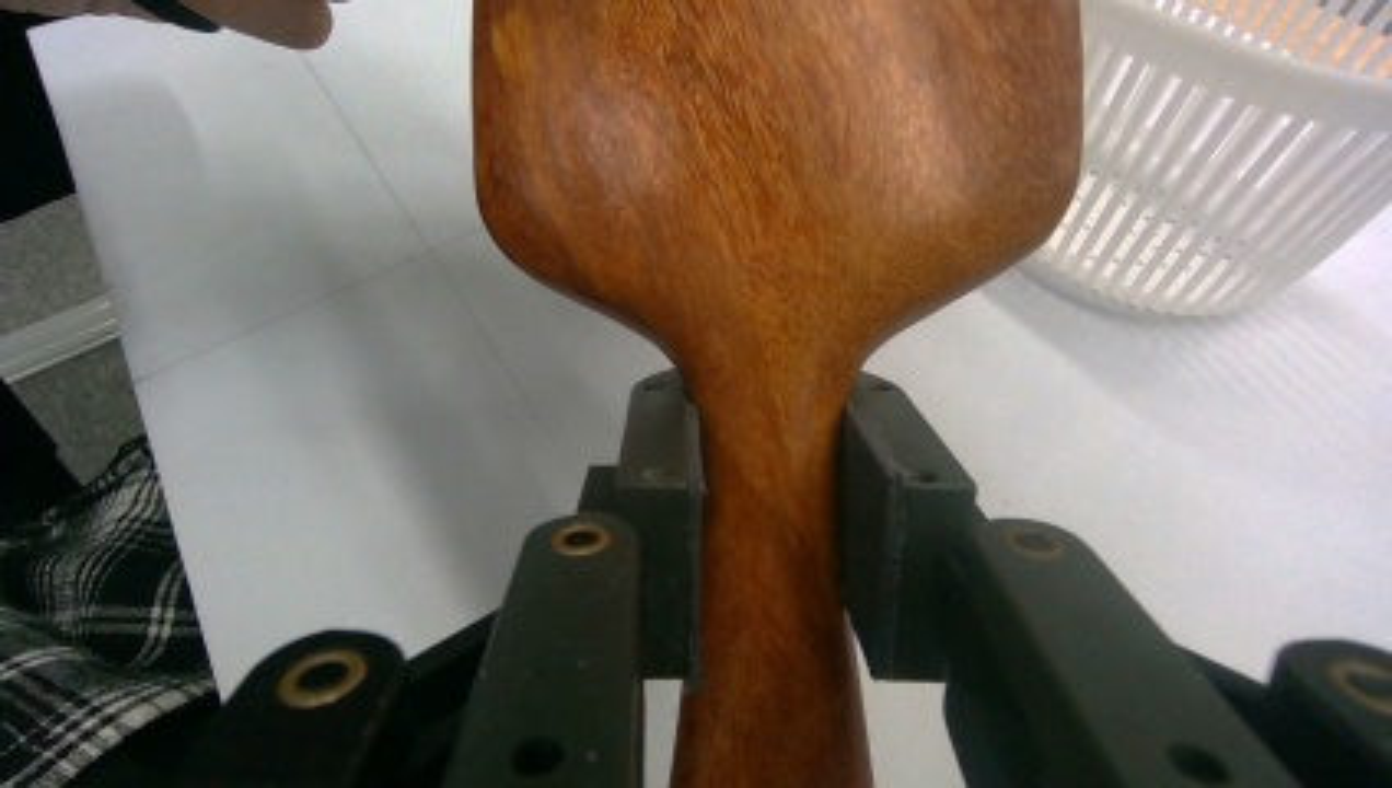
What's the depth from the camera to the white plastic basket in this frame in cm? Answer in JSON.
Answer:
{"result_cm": 19.3}
